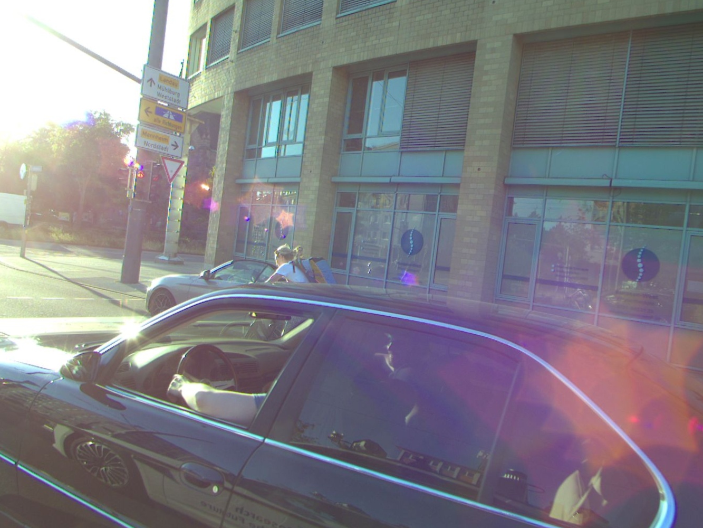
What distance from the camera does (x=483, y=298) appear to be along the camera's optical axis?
1243 centimetres

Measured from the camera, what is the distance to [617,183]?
11383 mm

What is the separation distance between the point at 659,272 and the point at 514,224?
10.2 feet

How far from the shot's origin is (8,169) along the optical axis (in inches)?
2815

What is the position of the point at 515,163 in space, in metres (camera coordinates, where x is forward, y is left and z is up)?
(12.85, -3.95, 2.33)

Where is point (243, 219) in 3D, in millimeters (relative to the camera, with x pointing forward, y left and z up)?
(20025, 4240, 1668)

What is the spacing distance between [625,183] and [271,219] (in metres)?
11.2

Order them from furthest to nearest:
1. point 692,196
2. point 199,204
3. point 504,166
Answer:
point 199,204, point 504,166, point 692,196

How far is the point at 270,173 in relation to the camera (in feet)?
61.1

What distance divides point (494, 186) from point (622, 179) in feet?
8.54

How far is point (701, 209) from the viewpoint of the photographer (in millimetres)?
11528

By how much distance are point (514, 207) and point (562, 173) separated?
8.02ft

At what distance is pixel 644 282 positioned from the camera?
1135 cm

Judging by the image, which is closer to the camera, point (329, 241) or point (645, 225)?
point (645, 225)

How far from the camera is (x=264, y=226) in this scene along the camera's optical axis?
18757 millimetres

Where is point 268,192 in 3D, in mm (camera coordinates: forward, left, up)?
(18639, 3015, 2490)

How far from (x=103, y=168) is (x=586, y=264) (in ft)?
165

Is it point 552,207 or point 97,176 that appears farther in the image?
point 97,176

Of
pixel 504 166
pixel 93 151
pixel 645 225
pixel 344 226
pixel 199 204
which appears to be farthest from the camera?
pixel 199 204

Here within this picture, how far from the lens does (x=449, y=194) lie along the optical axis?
1380 centimetres

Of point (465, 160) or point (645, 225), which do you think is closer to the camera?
point (465, 160)

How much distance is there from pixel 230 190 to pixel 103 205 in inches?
2249

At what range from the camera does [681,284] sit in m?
11.0
